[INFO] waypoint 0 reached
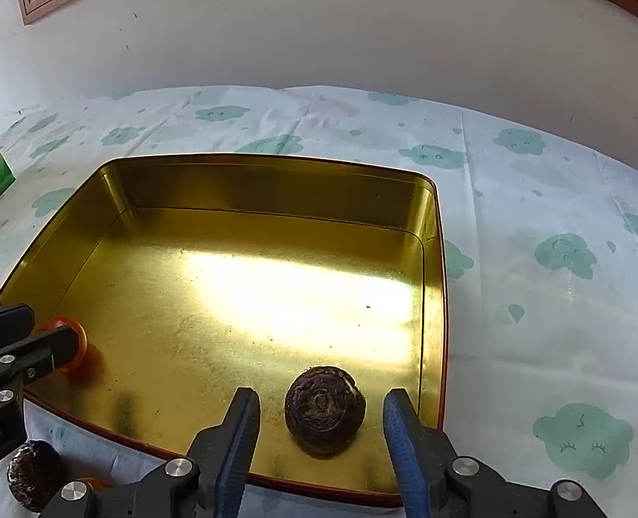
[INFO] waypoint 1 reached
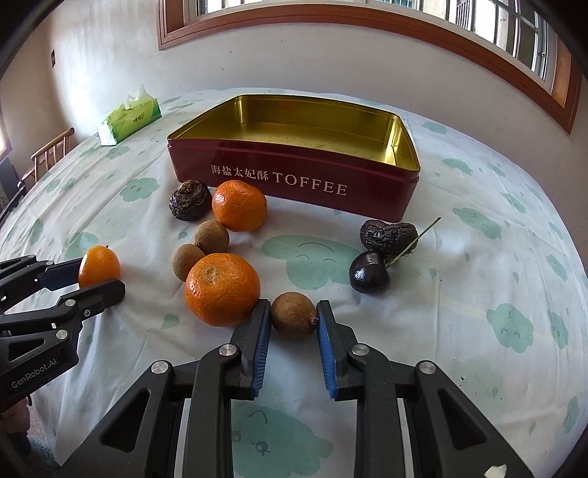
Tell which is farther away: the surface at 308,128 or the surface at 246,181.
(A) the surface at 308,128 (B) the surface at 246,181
(A) the surface at 308,128
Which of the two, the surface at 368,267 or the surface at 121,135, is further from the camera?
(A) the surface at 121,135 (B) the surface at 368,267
(A) the surface at 121,135
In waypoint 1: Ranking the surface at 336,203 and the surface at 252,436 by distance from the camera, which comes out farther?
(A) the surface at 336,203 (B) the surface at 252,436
(A) the surface at 336,203
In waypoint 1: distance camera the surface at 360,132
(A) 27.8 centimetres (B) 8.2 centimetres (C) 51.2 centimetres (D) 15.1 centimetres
(A) 27.8 centimetres
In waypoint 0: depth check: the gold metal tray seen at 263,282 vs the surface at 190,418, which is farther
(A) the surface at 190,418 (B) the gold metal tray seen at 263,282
(B) the gold metal tray seen at 263,282
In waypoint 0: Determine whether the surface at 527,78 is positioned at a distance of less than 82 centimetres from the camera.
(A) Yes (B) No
(A) Yes
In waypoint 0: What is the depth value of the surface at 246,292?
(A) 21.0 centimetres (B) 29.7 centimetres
(A) 21.0 centimetres
